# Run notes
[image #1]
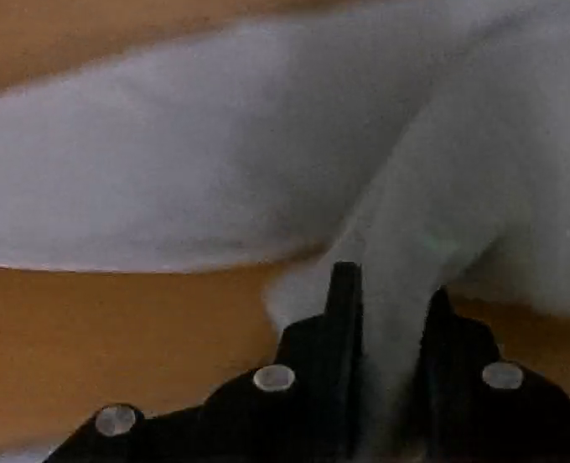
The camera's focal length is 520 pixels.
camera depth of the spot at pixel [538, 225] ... 0.132 m
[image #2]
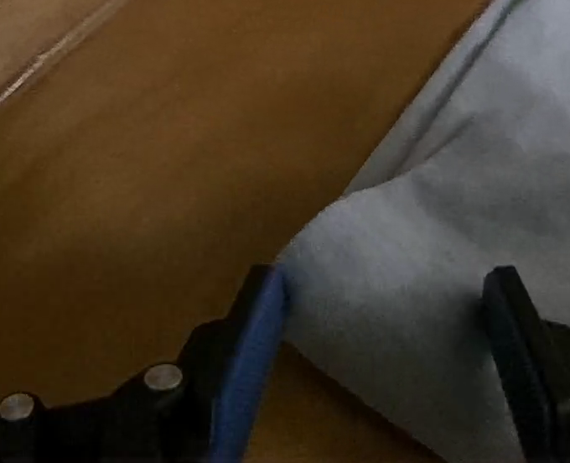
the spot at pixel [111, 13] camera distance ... 0.189 m
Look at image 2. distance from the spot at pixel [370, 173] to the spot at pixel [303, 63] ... 0.050 m
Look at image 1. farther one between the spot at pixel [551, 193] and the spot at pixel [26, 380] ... the spot at pixel [26, 380]
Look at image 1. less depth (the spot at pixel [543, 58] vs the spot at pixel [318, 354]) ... the spot at pixel [318, 354]
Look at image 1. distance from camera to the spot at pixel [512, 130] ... 0.136 m
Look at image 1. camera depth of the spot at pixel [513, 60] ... 0.143 m
